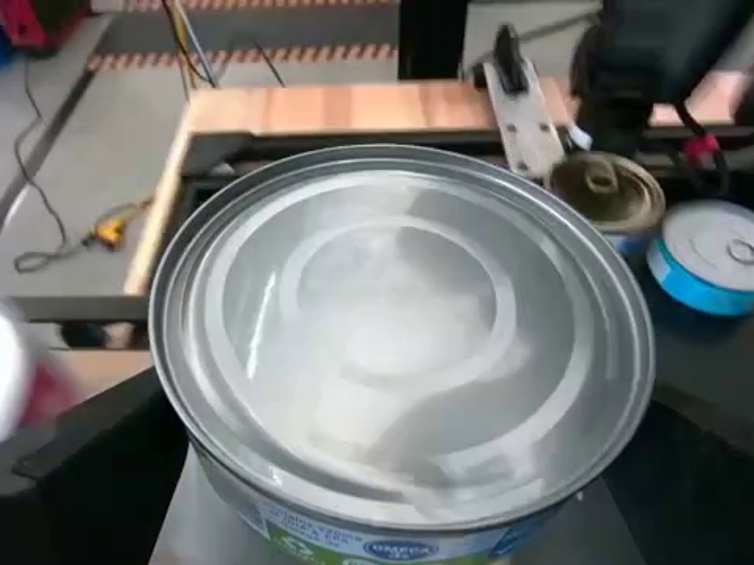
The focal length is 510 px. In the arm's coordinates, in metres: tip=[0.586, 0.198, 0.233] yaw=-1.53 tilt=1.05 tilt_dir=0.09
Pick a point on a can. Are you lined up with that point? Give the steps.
Can: pixel (721, 260)
Where the gripper would land, going straight down: (390, 377)
Offset right in the picture ≈ 0.241 m
Offset up in the picture ≈ 0.189 m
Picture right, in the arm's axes = (cos(yaw), sin(yaw)) = (cos(-1.53), sin(-1.53)) = (0.041, -0.999)
Picture up, in the arm's axes = (-sin(yaw), cos(yaw)) = (0.999, 0.041)
Move = offset right * picture right + offset up * picture up = 0.241 * (0.041, -0.999) + 0.189 * (0.999, 0.041) = (0.199, -0.233) m
New position = tip + move = (0.586, 0.198) + (0.199, -0.233) = (0.785, -0.035) m
Distance to move = sqrt(0.199^2 + (-0.233)^2) = 0.306 m
Lined up (within 0.02 m)? 0.306 >= 0.02, so no
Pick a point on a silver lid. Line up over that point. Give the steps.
Silver lid: pixel (403, 337)
Where the gripper would land, going straight down: (390, 377)
Offset right in the picture ≈ 0.003 m
Offset up in the picture ≈ -0.006 m (as if seen from straight overhead; perspective puts the point's pixel above the landing spot)
Picture right, in the arm's axes = (cos(yaw), sin(yaw)) = (cos(-1.53), sin(-1.53)) = (0.041, -0.999)
Picture up, in the arm's axes = (-sin(yaw), cos(yaw)) = (0.999, 0.041)
Move = offset right * picture right + offset up * picture up = 0.003 * (0.041, -0.999) + (-0.006) * (0.999, 0.041) = (-0.006, -0.003) m
New position = tip + move = (0.586, 0.198) + (-0.006, -0.003) = (0.580, 0.195) m
Distance to move = sqrt((-0.006)^2 + (-0.003)^2) = 0.007 m
Lined up to begin with (within 0.02 m)? 0.007 < 0.02, so yes
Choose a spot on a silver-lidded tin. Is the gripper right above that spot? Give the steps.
Silver-lidded tin: pixel (602, 183)
Where the gripper would land, going straight down: (390, 377)
Offset right in the picture ≈ 0.176 m
Offset up in the picture ≈ 0.260 m
Picture right, in the arm's axes = (cos(yaw), sin(yaw)) = (cos(-1.53), sin(-1.53)) = (0.041, -0.999)
Picture up, in the arm's axes = (-sin(yaw), cos(yaw)) = (0.999, 0.041)
Move = offset right * picture right + offset up * picture up = 0.176 * (0.041, -0.999) + 0.260 * (0.999, 0.041) = (0.267, -0.165) m
New position = tip + move = (0.586, 0.198) + (0.267, -0.165) = (0.853, 0.033) m
Distance to move = sqrt(0.267^2 + (-0.165)^2) = 0.314 m
Lined up (within 0.02 m)? 0.314 >= 0.02, so no
